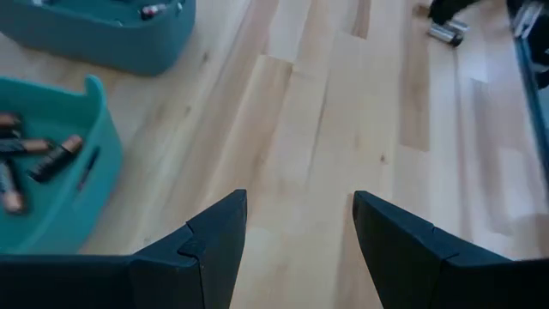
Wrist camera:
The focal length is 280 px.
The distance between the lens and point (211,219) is 79 mm.
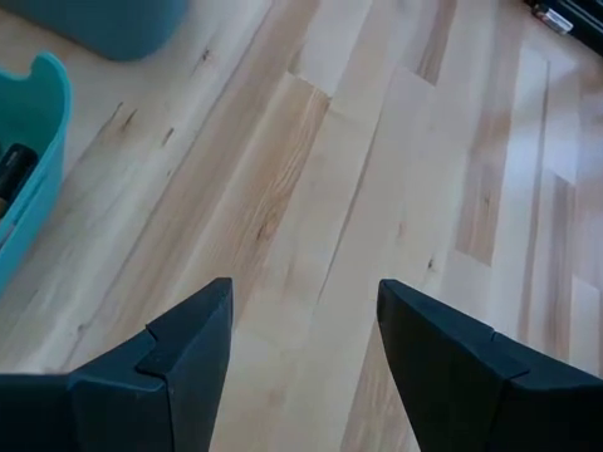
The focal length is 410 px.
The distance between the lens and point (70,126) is 244 mm.
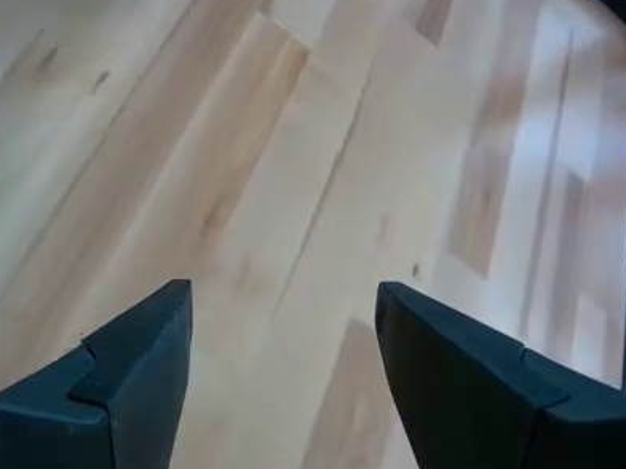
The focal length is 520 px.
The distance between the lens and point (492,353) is 77 mm.
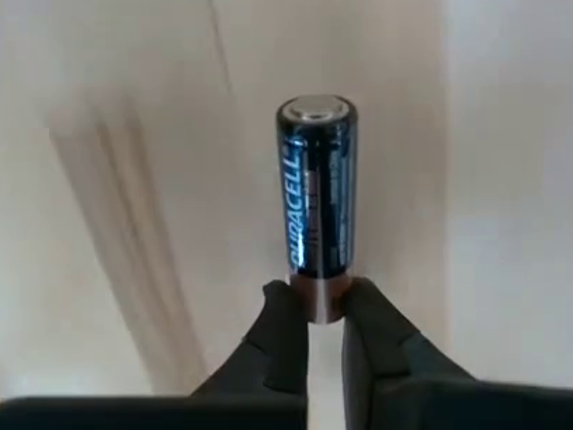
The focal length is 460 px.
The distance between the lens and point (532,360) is 132 mm.
